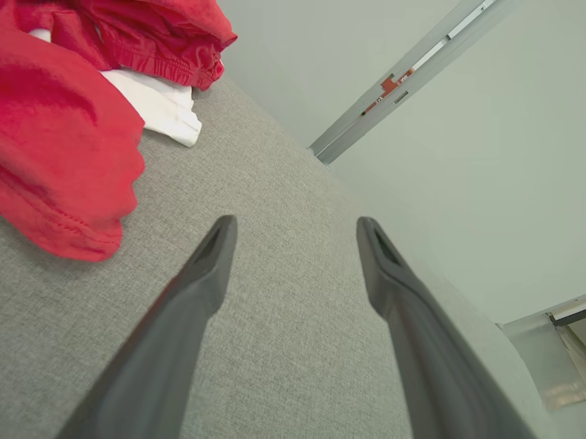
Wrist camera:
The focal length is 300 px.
Input: How far away from the viewer does the garment at pixel (19, 122) sit?
Output: The camera is separated from the garment at pixel (19, 122) by 0.146 m.
Input: Compute the depth of the spot at pixel (332, 329) in camera coordinates.
Output: The depth of the spot at pixel (332, 329) is 0.253 m.
Input: what's the real distance the spot at pixel (55, 311) to the spot at pixel (332, 329)
Output: The spot at pixel (55, 311) and the spot at pixel (332, 329) sit about 0.192 m from each other.
Input: How far apart, point to point, are the garment at pixel (19, 122) and the spot at pixel (117, 305)?
Output: Taking depth into account, the garment at pixel (19, 122) and the spot at pixel (117, 305) are 0.108 m apart.
Input: depth from camera for the spot at pixel (41, 418)
Output: The depth at the spot at pixel (41, 418) is 0.120 m.
Input: Which lies at a shorter distance from the camera: the spot at pixel (55, 311) or the spot at pixel (337, 237)?
Output: Comparing the spot at pixel (55, 311) and the spot at pixel (337, 237), the smaller distance from the camera belongs to the spot at pixel (55, 311).
